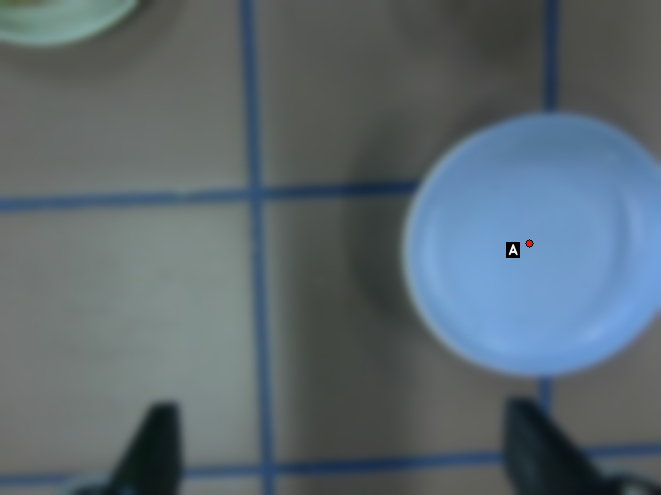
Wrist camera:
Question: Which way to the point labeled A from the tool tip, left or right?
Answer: right

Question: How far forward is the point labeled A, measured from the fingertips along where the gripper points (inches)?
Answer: 11 inches

